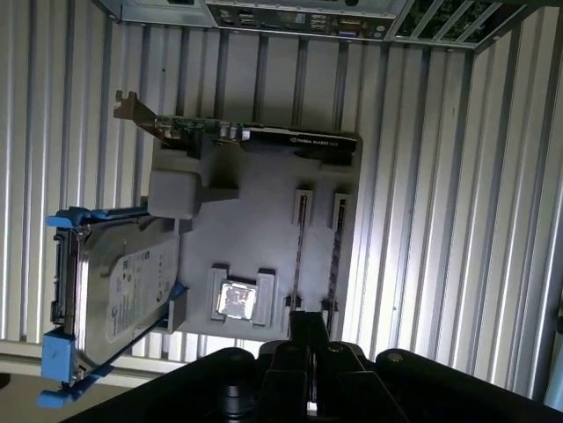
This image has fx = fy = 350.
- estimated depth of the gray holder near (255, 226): 13.5 inches
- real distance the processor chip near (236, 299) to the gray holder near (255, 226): 2.9 inches
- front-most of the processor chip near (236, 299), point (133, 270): point (133, 270)
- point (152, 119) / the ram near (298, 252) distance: 6.9 inches
